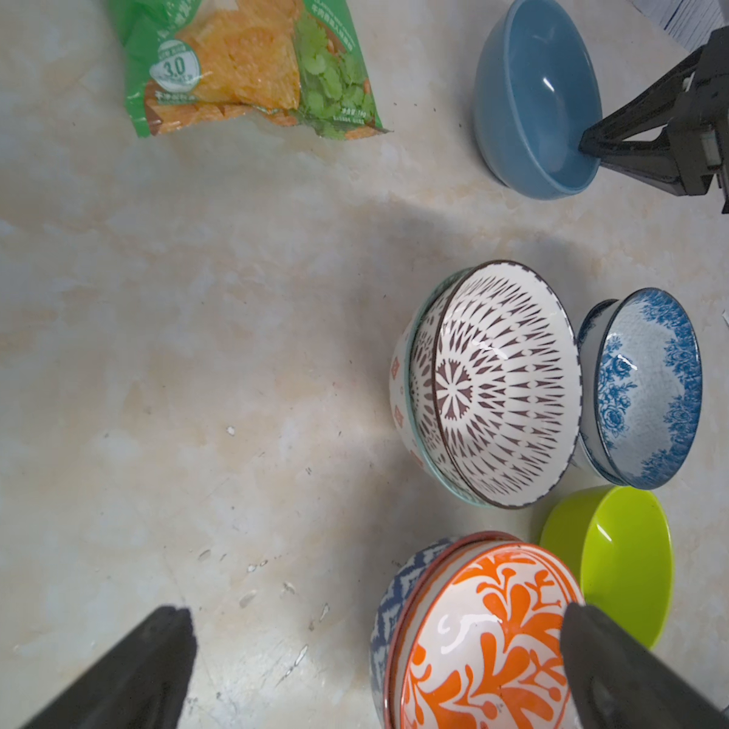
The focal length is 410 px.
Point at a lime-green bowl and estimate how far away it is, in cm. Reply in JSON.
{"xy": [618, 563], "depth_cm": 30.8}
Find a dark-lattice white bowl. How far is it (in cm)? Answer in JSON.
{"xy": [506, 384], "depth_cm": 25.0}
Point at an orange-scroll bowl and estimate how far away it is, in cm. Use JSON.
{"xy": [485, 630], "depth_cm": 23.4}
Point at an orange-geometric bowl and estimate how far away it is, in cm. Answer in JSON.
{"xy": [397, 384], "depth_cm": 19.9}
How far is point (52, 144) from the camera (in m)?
0.17
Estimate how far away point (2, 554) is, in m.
0.15
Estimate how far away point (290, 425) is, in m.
0.21
